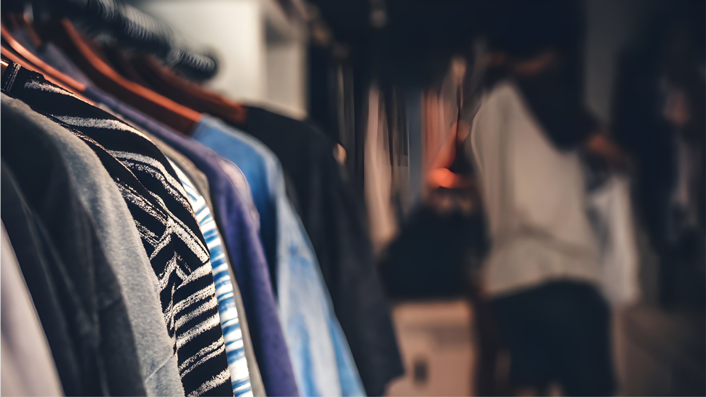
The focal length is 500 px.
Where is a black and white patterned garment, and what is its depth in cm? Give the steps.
Position in the image: (152, 224)
Opposite edges: (13, 63), (231, 394)
Apparent size = √((231 - 13)² + (394 - 63)²) = 396 px
Real size ≈ 38.8 cm
Distance = focal length · real size / apparent size = 500 · 38.8 / 396 = 49.0 cm
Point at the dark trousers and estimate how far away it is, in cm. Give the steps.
Position in the image: (558, 337)
Opposite edges: (508, 295), (613, 388)
Apparent size = √((613 - 508)² + (388 - 295)²) = 140 px
Real size ≈ 46.9 cm
Distance = focal length · real size / apparent size = 500 · 46.9 / 140 = 167.5 cm
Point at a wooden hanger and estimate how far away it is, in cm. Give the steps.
Position in the image: (119, 82)
Opposite edges: (43, 27), (191, 130)
Apparent size = √((191 - 43)² + (130 - 27)²) = 180 px
Real size ≈ 26.4 cm
Distance = focal length · real size / apparent size = 500 · 26.4 / 180 = 73.3 cm
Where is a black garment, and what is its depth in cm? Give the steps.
Position in the image: (336, 242)
Opposite edges: (285, 117), (391, 378)
Apparent size = √((391 - 285)² + (378 - 117)²) = 282 px
Real size ≈ 49.2 cm
Distance = focal length · real size / apparent size = 500 · 49.2 / 282 = 87.2 cm
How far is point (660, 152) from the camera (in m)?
1.639
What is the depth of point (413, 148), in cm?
189.1
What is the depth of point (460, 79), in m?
1.894
